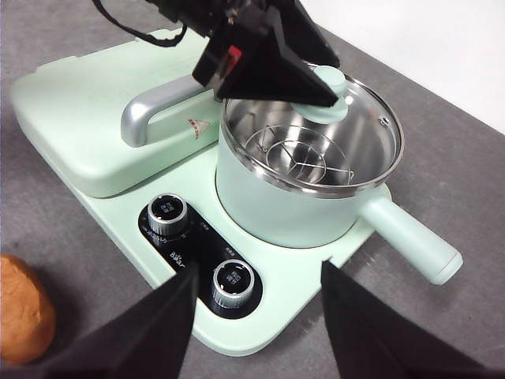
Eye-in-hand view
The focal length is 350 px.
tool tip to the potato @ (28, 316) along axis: 110 mm
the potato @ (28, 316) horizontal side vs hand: left
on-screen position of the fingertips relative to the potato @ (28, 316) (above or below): above
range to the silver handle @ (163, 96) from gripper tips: 243 mm
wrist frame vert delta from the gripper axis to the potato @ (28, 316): 113 mm down
